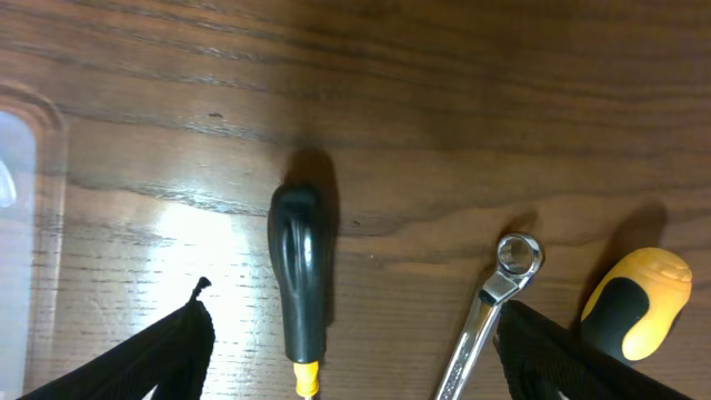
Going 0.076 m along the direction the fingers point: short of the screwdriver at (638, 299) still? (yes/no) No
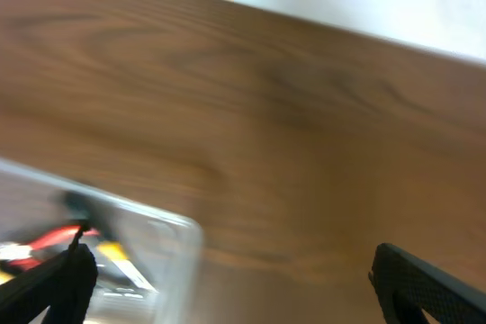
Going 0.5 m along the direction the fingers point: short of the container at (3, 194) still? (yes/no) No
